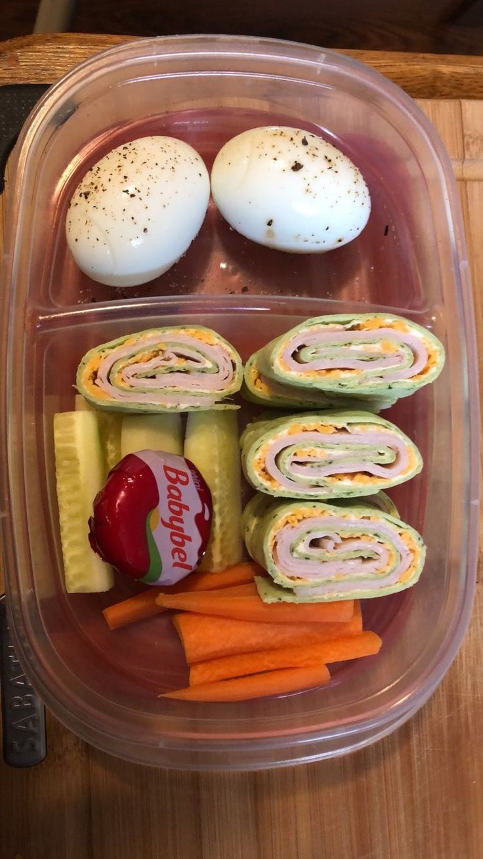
need width of the carrot stick at pixel 256,606
In millimetres, please.

11 millimetres

need width of the red wax cheese casing at pixel 152,517
In millimetres, please.

43 millimetres

need width of the hard boiled egg at pixel 289,189
In millimetres, please.

40 millimetres

